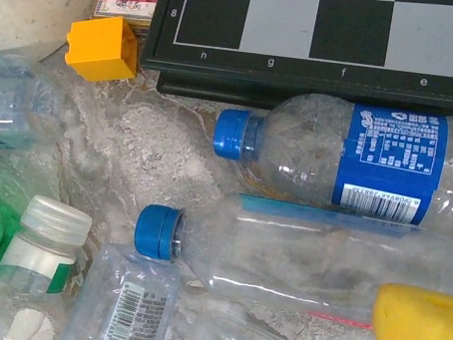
How far off is the yellow cube @ [102, 53] from the fingertips in each gripper direction (millimetres)? Use signs: + is right and up and forward.
Answer: -51, 25, 196
How far off is the chessboard @ [357, 9] from the fingertips in each gripper direction (millimetres)? Positive means right and up and forward.
Answer: 101, 55, 163
Tell me whether the blue-labelled bottle @ [283, 255] sits left of the fingers.
Answer: no
Project the fingertip-to-blue-labelled bottle @ [283, 255] vector onto the approach axis: how long is it (millimetres)?
Answer: 77
